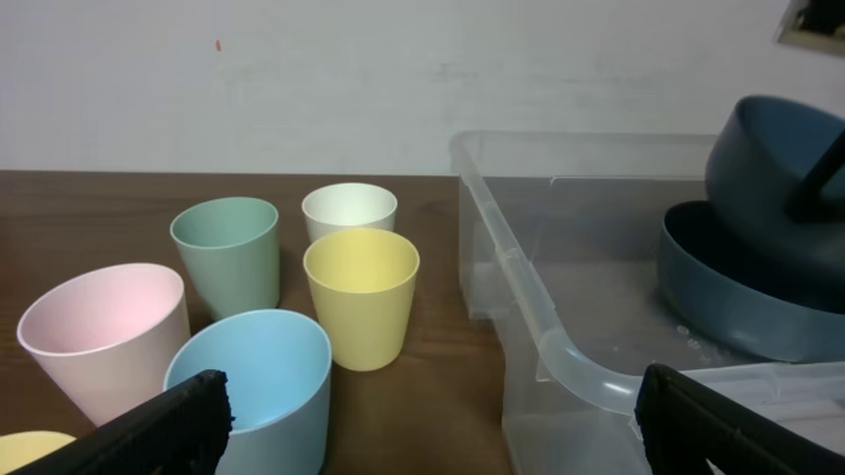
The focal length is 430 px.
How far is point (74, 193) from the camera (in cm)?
51.9
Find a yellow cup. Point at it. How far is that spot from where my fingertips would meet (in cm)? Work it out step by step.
Where the fingertips would meet: pixel (421, 390), depth ≈ 9.5 cm
Yellow cup: pixel (362, 261), depth ≈ 32.9 cm
Ahead = object depth − fingertip depth = 32.9 − 9.5 = 23.4 cm
Right of the fingertips ≈ -4.7 cm
Down from the fingertips ≈ -1.6 cm
Total distance = √(ahead² + right² + down²) = √(23.4² + (-4.7)² + (-1.6)²) = 23.9 cm
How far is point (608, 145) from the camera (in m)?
0.373
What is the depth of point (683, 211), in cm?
38.8
